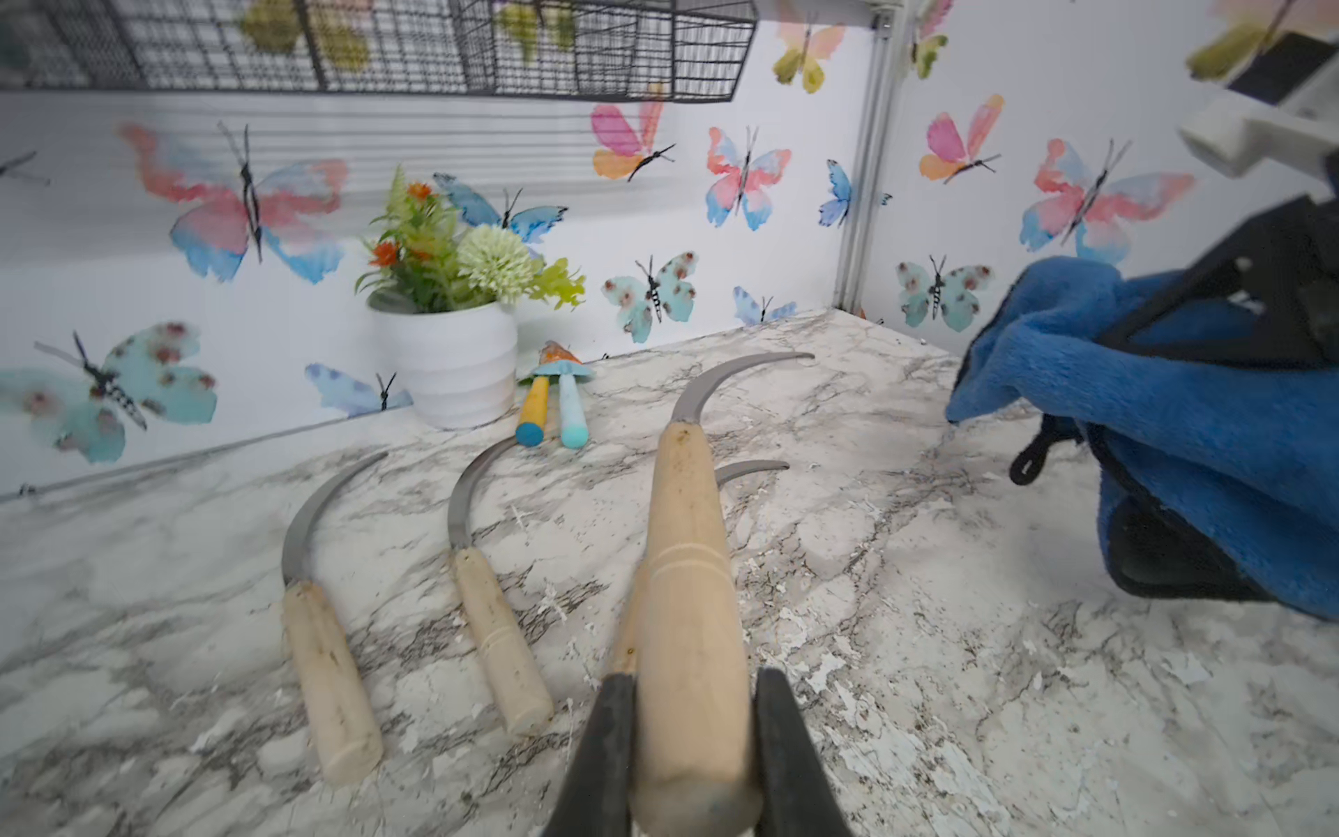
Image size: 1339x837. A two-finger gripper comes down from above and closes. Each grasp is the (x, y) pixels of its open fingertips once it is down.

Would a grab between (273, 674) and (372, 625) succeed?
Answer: Yes

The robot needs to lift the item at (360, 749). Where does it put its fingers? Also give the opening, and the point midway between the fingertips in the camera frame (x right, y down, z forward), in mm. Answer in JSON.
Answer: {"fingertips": [[270, 621], [348, 586]], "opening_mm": 40, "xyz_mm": [-224, 102, 288]}

